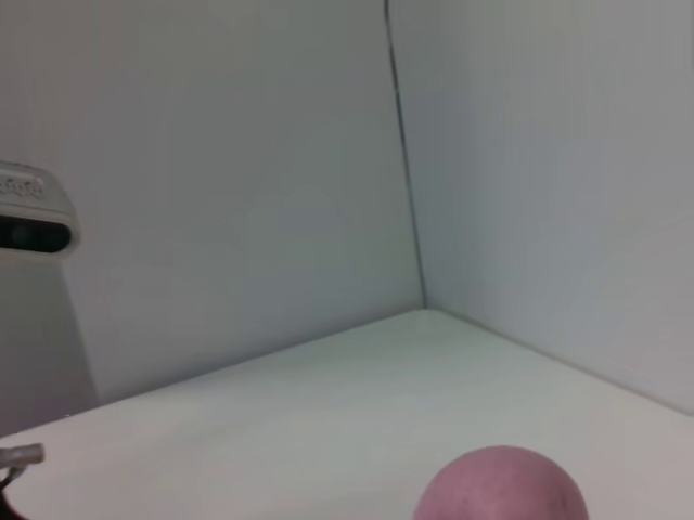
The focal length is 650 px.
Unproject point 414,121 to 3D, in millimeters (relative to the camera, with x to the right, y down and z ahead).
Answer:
(71, -164, 772)

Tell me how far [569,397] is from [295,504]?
244 millimetres

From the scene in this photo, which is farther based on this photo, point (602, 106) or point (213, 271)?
point (213, 271)

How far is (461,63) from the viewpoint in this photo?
66.1 centimetres

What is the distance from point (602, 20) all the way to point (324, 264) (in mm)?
416

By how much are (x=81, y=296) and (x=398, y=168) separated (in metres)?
0.391

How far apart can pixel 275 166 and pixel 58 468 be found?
1.239ft

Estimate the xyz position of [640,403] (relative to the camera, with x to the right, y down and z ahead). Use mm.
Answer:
(225, 112, 521)

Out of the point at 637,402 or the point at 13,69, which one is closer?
the point at 637,402

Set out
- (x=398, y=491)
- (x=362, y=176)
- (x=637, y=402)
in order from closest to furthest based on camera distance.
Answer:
(x=398, y=491)
(x=637, y=402)
(x=362, y=176)

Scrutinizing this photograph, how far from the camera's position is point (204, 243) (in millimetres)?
729

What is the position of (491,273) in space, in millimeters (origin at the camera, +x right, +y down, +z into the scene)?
(145, 12, 692)

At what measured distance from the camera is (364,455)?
51.3cm

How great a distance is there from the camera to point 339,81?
2.526 feet

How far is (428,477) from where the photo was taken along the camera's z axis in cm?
47.0

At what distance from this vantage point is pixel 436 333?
2.449 feet

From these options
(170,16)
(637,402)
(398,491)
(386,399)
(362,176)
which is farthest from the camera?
(362,176)

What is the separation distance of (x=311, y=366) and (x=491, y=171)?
27.9 cm

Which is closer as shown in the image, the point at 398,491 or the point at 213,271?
the point at 398,491

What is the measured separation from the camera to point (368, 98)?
78.6 cm

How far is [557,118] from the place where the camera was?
0.553 meters

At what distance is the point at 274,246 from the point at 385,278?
0.495 ft

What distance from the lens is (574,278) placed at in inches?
22.72
